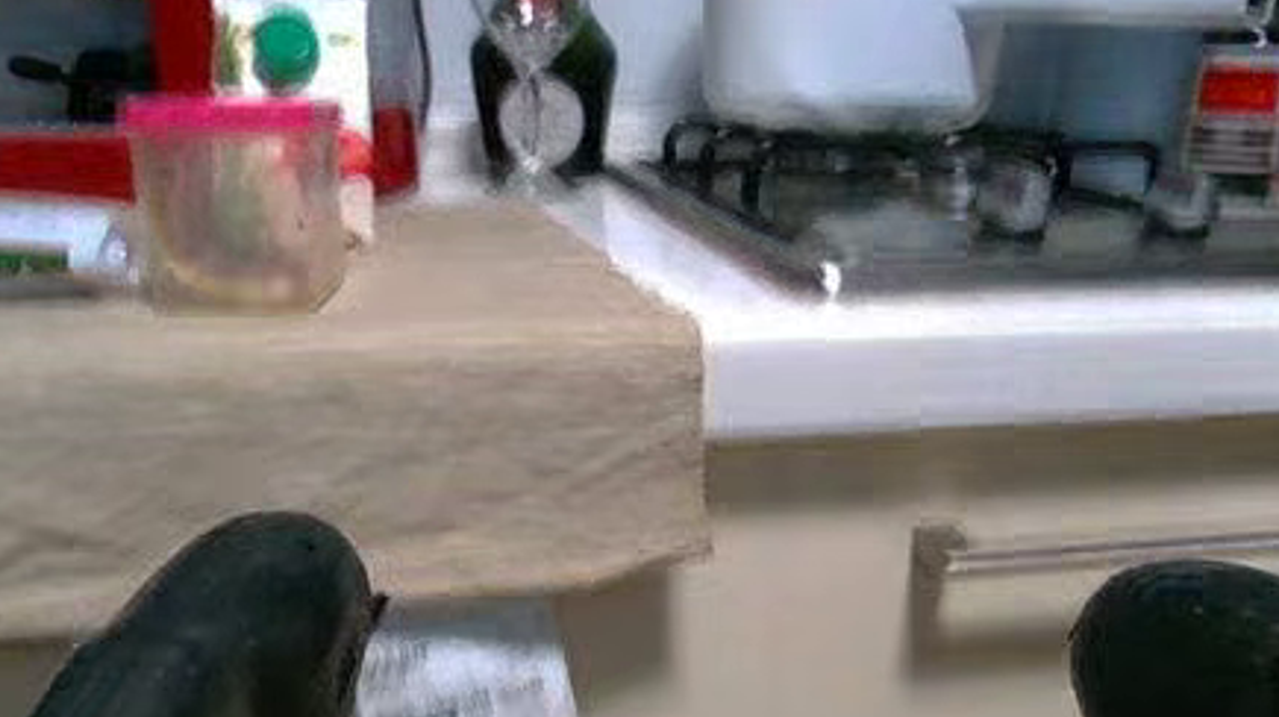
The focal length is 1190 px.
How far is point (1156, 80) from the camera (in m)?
0.797
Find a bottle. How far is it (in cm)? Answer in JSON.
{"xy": [574, 89], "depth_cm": 78.0}
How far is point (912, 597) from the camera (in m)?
0.462
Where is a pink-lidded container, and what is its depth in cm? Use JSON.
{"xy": [236, 177], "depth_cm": 38.5}
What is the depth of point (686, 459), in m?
0.392
